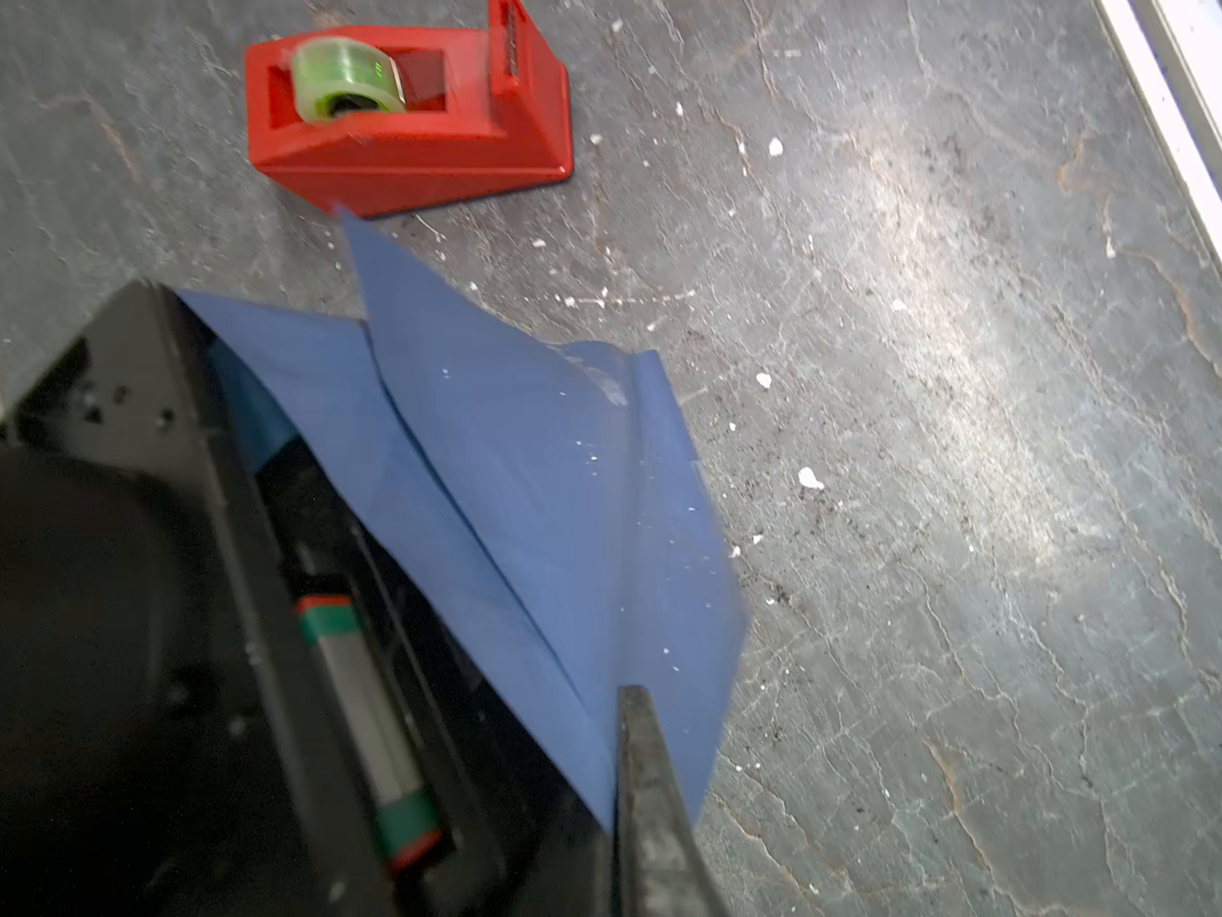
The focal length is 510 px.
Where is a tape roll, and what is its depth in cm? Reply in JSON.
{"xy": [346, 74], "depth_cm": 23.2}
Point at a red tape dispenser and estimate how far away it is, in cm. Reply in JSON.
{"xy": [392, 119], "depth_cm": 24.4}
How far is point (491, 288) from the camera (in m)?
0.297
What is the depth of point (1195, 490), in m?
0.228
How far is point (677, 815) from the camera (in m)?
0.065
